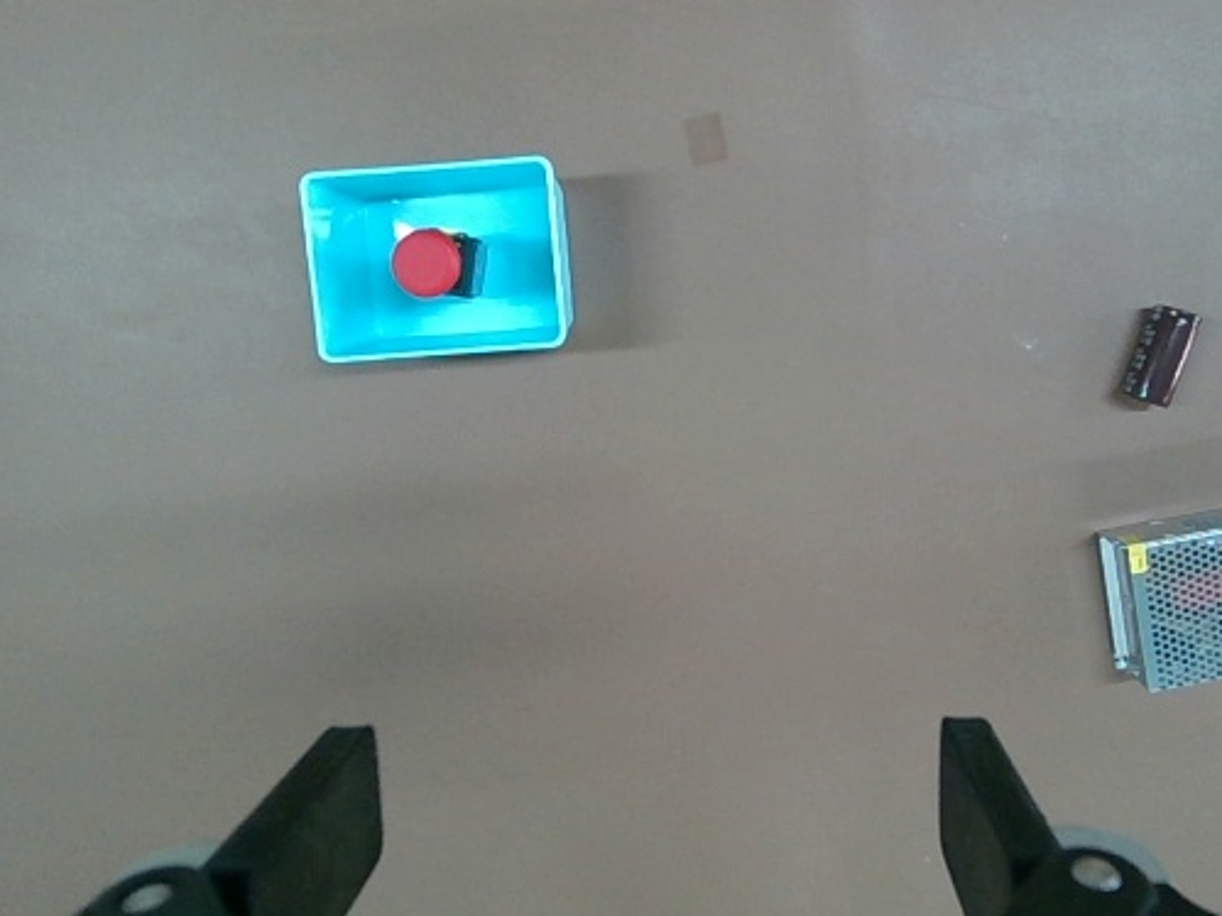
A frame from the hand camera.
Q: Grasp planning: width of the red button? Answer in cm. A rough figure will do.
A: approximately 4 centimeters
